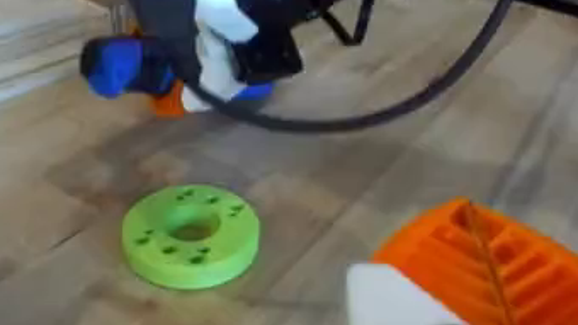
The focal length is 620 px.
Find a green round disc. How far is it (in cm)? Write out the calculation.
Location: (189, 223)
Edge pixels: (123, 237), (259, 237)
Size in the image = 259 - 123 = 136 px
Real size ≈ 8.6 cm
Distance = focal length · real size / size in the image = 620 · 8.6 / 136 = 39.2 cm
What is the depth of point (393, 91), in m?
0.64
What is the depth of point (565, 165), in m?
0.55
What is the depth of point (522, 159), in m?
0.55
